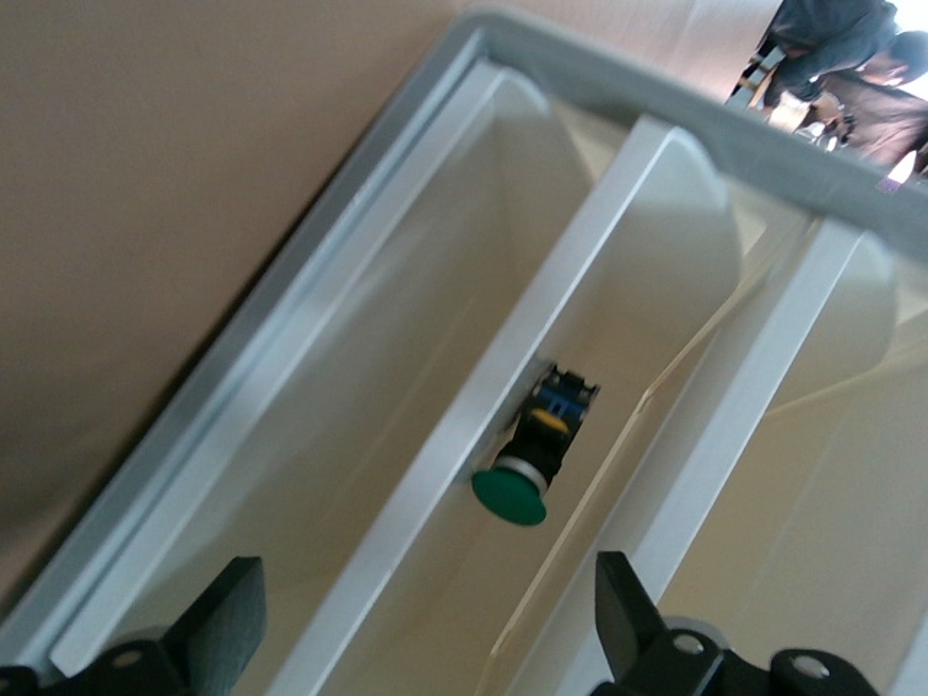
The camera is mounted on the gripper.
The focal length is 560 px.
[request] How far are the fingers' ends from the green button? Answer in cm. A rough figure will do. Don't use digits.
[reply] twelve centimetres
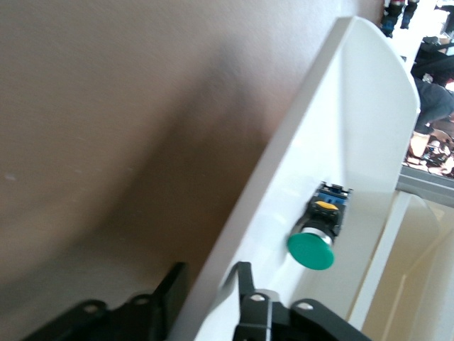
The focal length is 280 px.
[request] How far are the fingers' ends from the green button? Answer in cm. A rough figure will do. Don't use digits.
[reply] nine centimetres
